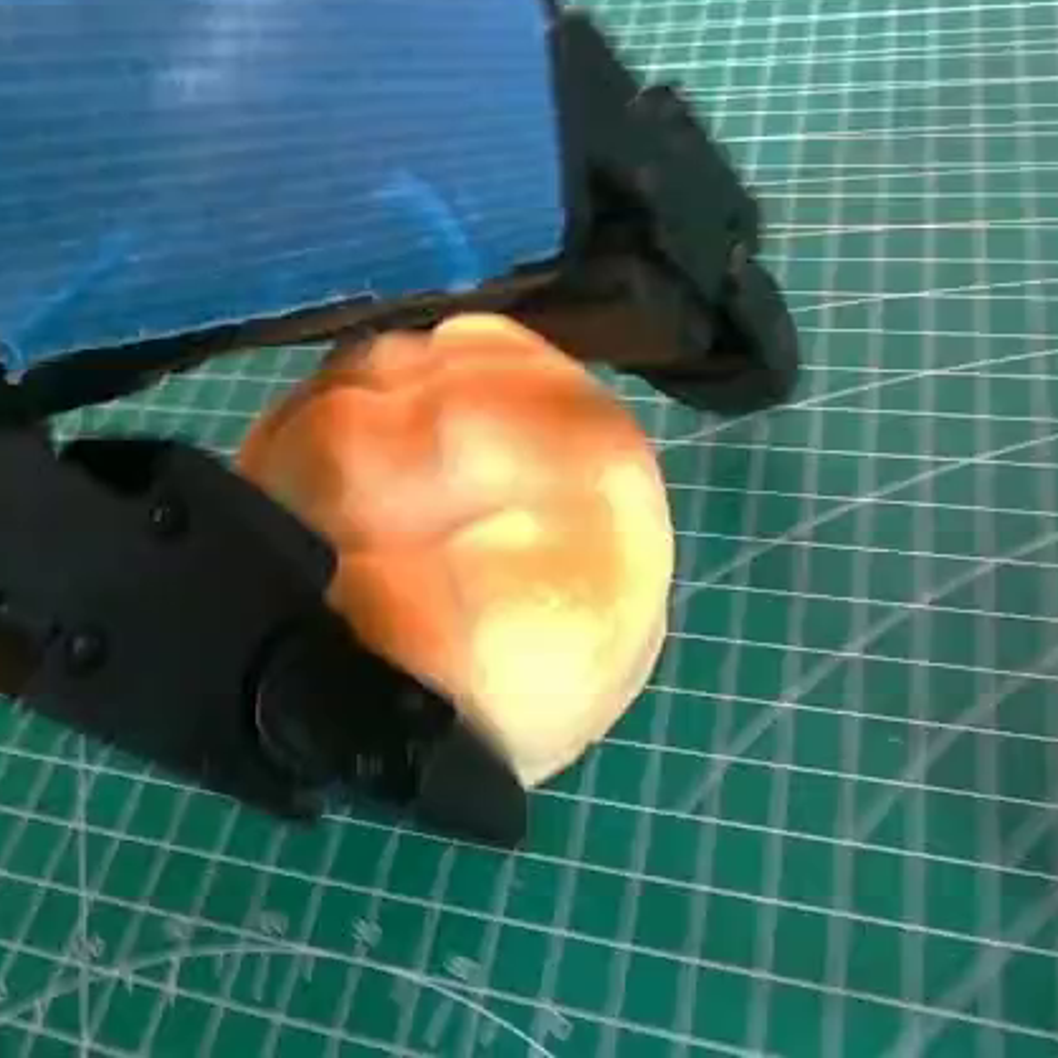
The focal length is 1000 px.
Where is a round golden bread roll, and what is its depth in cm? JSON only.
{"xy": [479, 482], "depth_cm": 13.1}
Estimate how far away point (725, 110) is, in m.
0.242
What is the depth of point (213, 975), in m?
0.150
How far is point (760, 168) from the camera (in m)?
0.227
